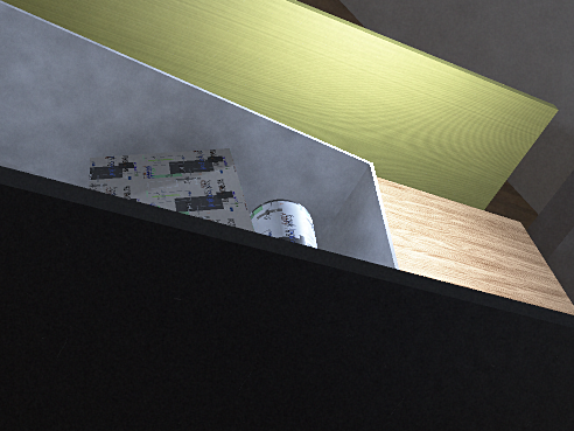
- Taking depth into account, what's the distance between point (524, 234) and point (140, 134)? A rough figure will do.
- approximately 1.0 m
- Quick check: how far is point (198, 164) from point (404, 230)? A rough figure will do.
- approximately 0.6 m
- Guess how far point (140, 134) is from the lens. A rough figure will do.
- approximately 1.4 m
